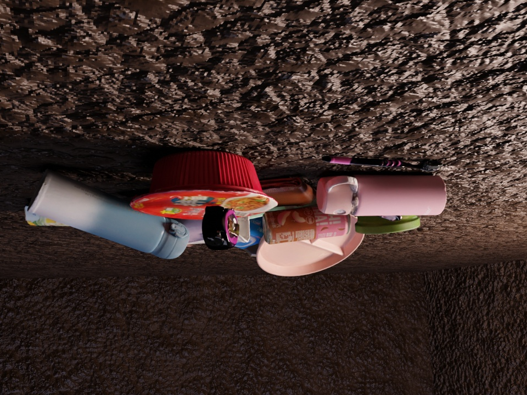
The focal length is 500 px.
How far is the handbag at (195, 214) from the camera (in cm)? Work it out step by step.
Opposite edges: (131, 201), (250, 237)
Actual span across the view ≈ 21.4 cm
Span in pixels = √((250 - 131)² + (237 - 201)²) = 124 px
Depth = focal length × actual span / span in pixels = 500 × 21.4 / 124 = 86.3 cm
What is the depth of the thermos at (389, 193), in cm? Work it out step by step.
Opposite edges: (316, 195), (446, 195)
Actual span across the view ≈ 20.2 cm
Span in pixels = 446 - 316 = 130 px
Depth = focal length × actual span / span in pixels = 500 × 20.2 / 130 = 77.7 cm
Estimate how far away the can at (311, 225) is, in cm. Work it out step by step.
Opposite edges: (263, 228), (349, 219)
Actual span across the view ≈ 15.1 cm
Span in pixels = √((349 - 263)² + (228 - 219)²) = 86 px
Depth = focal length × actual span / span in pixels = 500 × 15.1 / 86 = 87.8 cm
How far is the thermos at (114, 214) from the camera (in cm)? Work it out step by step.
Opposite edges: (35, 196), (189, 238)
Actual span across the view ≈ 23.1 cm
Span in pixels = √((189 - 35)² + (238 - 196)²) = 160 px
Depth = focal length × actual span / span in pixels = 500 × 23.1 / 160 = 72.2 cm
